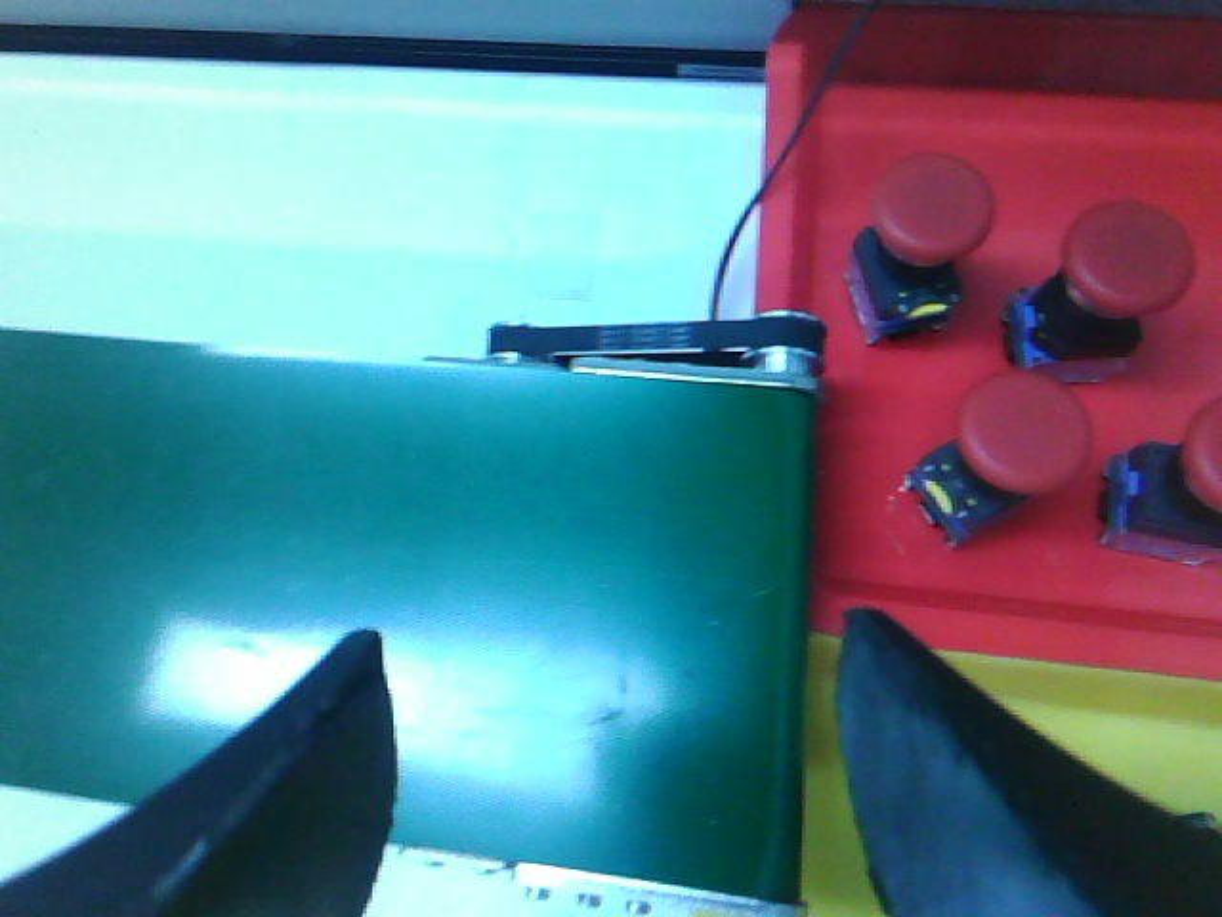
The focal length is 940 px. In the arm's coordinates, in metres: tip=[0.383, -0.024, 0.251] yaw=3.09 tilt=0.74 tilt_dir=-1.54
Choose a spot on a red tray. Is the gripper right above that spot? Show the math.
Red tray: at (1079, 113)
Where the gripper would land: (670, 761)
Error right in the image ≈ 0.176 m
Error up in the image ≈ 0.253 m
Image right, in the arm's axes = (cos(yaw), sin(yaw)) = (cos(3.09), sin(3.09)) = (-0.999, 0.052)
Image up, in the arm's axes = (-sin(yaw), cos(yaw)) = (-0.052, -0.999)
Move = error right × image right + error up × image up = 0.176 × (-0.999, 0.052) + 0.253 × (-0.052, -0.999) = (-0.189, -0.244) m
New position = tip + move = (0.383, -0.024) + (-0.189, -0.244) = (0.194, -0.268) m
Length of the move = √((-0.189)² + (-0.244)²) = 0.309 m
Lined up (within 0.02 m)? 0.309 ≥ 0.02, so no
